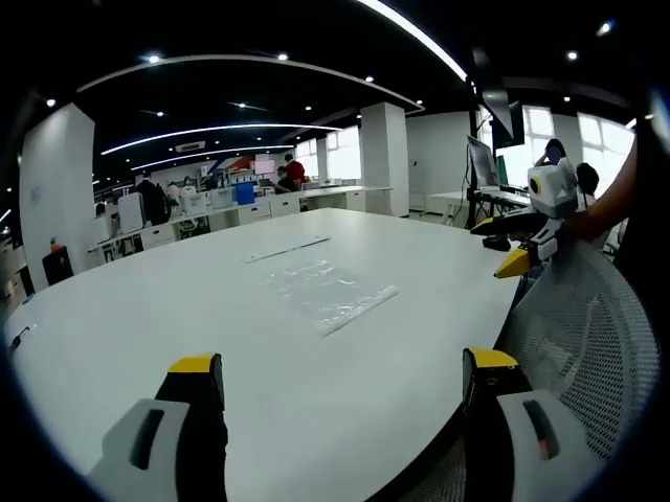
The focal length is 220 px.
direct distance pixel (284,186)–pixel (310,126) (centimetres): 238.4
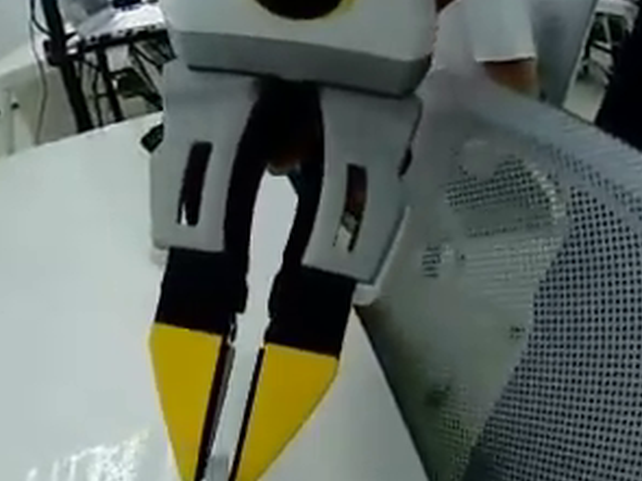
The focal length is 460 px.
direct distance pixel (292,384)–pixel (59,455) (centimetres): 20.5
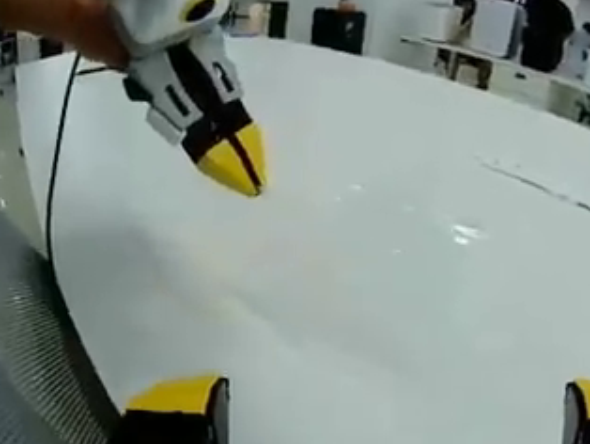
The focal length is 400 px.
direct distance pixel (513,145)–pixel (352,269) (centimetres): 52.5
